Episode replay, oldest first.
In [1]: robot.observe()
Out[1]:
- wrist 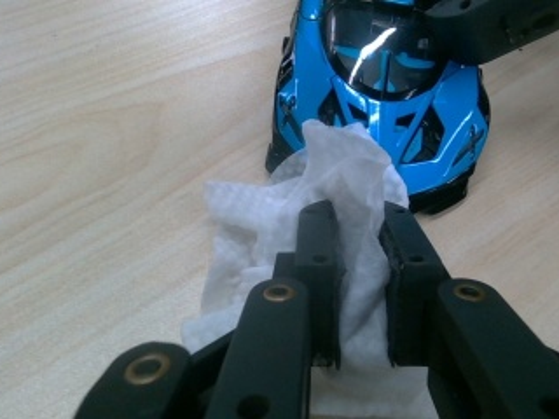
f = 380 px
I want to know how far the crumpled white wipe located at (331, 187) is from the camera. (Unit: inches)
3.5 inches.

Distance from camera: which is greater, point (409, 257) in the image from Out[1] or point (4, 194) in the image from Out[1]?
Point (4, 194) in the image from Out[1].

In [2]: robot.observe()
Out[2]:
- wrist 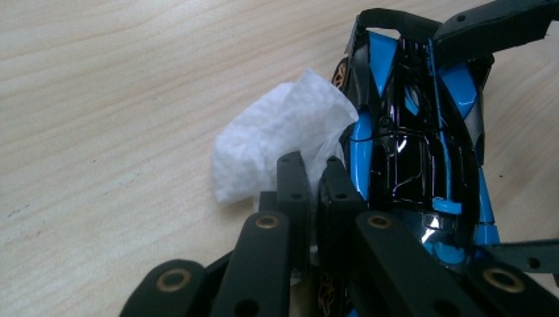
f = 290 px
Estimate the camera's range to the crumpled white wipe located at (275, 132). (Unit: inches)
3.7 inches.

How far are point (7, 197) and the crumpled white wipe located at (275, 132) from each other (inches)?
4.0 inches.

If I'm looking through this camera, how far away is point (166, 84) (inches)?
5.2 inches.

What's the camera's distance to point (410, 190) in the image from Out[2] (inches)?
4.0 inches.

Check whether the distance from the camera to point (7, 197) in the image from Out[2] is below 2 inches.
No.

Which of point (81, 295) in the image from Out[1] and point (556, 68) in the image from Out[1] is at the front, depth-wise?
Point (81, 295) in the image from Out[1].

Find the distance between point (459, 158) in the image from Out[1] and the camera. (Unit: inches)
4.3 inches.

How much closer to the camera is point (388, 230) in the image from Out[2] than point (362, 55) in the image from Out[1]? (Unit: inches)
2.2 inches.

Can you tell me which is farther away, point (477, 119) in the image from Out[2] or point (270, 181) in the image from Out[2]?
Point (477, 119) in the image from Out[2].

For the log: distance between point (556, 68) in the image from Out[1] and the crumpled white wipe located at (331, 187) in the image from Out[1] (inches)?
5.3 inches.

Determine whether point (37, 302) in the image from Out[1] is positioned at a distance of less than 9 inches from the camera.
Yes.

